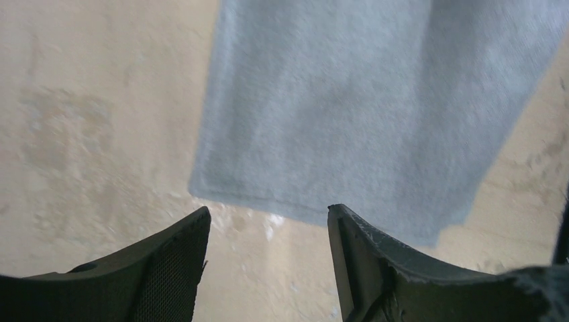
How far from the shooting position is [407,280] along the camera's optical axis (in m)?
0.062

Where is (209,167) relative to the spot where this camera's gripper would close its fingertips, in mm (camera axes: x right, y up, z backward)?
(-62, 22, -107)

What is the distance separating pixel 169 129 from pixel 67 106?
0.091m

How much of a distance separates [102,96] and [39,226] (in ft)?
0.458

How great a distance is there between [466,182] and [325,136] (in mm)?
132

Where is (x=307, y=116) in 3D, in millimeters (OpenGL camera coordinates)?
(16, 40, -246)

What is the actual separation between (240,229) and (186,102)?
12.2cm

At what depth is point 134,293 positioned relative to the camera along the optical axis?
7.0 cm

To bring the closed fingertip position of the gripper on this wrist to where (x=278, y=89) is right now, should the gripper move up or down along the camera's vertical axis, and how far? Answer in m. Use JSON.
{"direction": "up", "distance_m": 0.087}

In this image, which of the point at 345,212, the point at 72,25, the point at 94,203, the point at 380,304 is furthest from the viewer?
the point at 94,203

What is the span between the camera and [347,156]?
251 mm

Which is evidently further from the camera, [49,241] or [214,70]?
[49,241]

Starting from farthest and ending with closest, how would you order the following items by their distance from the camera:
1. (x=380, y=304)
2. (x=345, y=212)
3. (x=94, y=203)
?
(x=94, y=203)
(x=345, y=212)
(x=380, y=304)

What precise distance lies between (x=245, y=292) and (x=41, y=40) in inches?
11.13

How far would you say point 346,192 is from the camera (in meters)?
0.257

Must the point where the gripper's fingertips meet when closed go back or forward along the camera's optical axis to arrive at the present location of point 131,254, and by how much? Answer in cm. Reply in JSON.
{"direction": "back", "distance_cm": 6.2}

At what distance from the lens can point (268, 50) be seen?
0.237 metres

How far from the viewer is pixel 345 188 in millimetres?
257

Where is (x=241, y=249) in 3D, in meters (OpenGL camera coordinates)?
(-0.044, -0.080, -0.269)

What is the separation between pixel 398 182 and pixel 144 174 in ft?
0.742

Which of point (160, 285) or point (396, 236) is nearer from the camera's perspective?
point (160, 285)

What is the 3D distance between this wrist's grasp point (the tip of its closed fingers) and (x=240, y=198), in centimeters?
11.7

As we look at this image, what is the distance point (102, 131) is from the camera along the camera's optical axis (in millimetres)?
251

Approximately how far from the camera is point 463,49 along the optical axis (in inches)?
9.22

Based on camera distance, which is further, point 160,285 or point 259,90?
point 259,90

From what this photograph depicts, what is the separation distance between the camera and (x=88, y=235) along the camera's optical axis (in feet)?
0.882

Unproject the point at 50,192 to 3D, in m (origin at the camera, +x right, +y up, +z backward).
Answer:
(-0.219, -0.026, -0.262)
